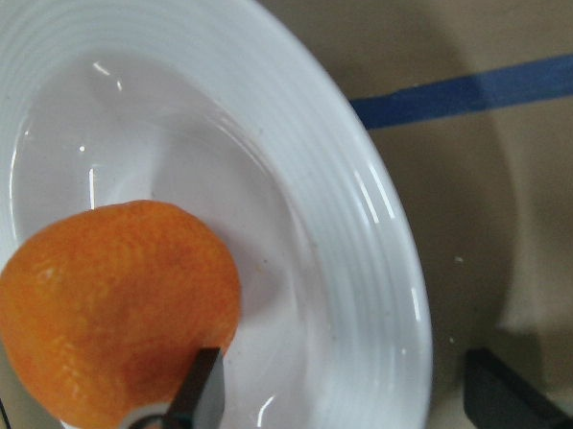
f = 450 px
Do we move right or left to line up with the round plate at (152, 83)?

Left.

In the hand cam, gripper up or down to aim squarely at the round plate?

Up.

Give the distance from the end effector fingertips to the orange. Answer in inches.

About 3.2 inches.

